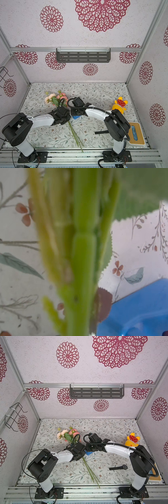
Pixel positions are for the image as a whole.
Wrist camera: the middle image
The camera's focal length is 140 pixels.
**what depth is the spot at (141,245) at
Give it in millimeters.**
143

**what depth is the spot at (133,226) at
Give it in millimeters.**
134

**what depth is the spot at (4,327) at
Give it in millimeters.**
71

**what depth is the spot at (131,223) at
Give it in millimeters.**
132

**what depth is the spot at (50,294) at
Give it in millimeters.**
85

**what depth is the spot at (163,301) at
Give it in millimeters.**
131

